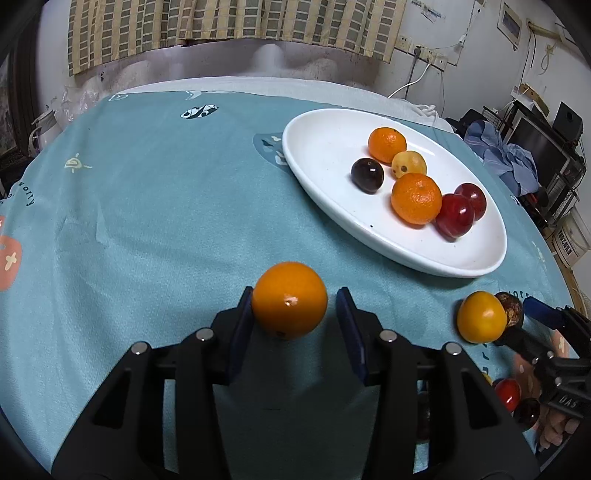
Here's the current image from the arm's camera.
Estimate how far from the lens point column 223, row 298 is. 11.9 centimetres
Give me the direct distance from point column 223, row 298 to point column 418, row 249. 14.5 centimetres
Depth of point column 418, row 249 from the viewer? 16.1 centimetres
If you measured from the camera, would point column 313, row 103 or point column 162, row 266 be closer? Point column 162, row 266
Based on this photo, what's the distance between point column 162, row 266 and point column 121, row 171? 13.1 centimetres
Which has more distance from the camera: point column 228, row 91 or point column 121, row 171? Point column 228, row 91
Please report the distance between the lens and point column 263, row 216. 16.2 centimetres
